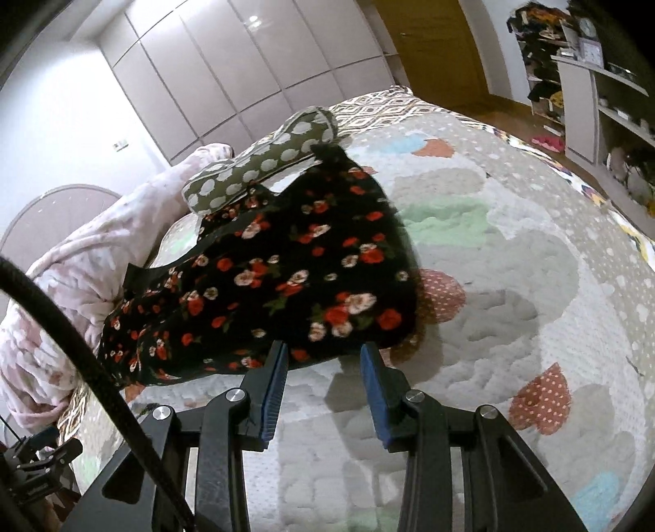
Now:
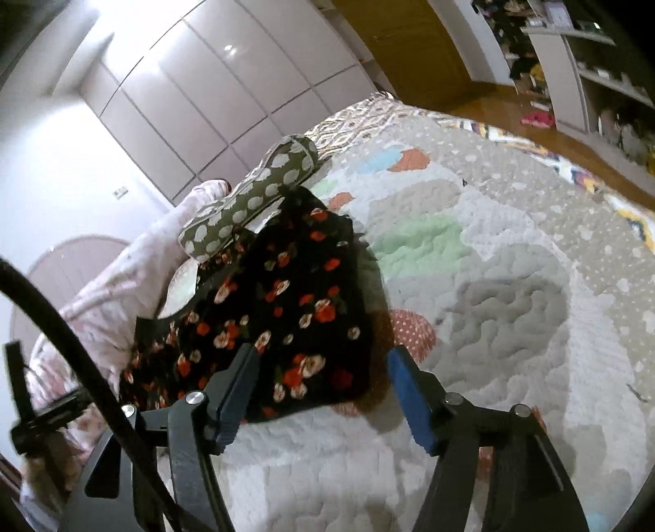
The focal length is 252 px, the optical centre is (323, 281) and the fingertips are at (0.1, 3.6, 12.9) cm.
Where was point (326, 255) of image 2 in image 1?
[368, 207]
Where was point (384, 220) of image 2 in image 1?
[410, 194]
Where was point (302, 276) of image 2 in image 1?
[342, 223]
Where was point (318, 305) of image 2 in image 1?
[363, 248]
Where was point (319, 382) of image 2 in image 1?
[367, 321]
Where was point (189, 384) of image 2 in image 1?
[200, 323]
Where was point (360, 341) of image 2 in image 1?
[407, 285]
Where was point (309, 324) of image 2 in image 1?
[354, 264]
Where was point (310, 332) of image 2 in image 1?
[355, 272]
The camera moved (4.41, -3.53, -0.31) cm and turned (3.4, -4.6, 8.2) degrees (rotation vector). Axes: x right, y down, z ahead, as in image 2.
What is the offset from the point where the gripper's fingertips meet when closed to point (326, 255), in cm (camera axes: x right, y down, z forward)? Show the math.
In image 1: (368, 207)
Lens distortion: small
With the camera's turn undone = (368, 207) rotated by (-3.4, 4.6, -8.2) degrees = (378, 215)
Disparity in x = 378 - 326 = 52 px
Pixels from centre = 378 - 323 = 55 px
Depth = (focal length * move right - pixels from centre * move ahead) / disparity = (252 * 4.41 - 55 * (-0.31)) / 52 = (1111.32 - (-17.05)) / 52 = 1128.37 / 52 = 21.7 cm
Right of the camera = (x - centre x) * depth / focal length = (326 - 323) * 21.7 / 252 = 0.3 cm
Down from the camera = (y - centre y) * depth / focal length = (255 - 281) * 21.7 / 252 = -2.2 cm
From the fingertips = (right, down, depth) - fingertips = (0.3, -2.2, 21.7) - (0.1, 3.6, 12.9) = (0.2, -5.8, 8.8) cm
Between the fingers? no
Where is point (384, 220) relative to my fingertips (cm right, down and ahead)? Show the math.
In image 1: (410, 194)
Lens distortion: too large to triangulate
Depth: about 28.8 cm
Right of the camera: about 7.3 cm
Down from the camera: about -7.3 cm
From the fingertips = (right, down, depth) - fingertips = (7.3, -7.3, 28.8) - (0.1, 3.6, 12.9) = (7.2, -10.9, 15.9) cm
Between the fingers? no
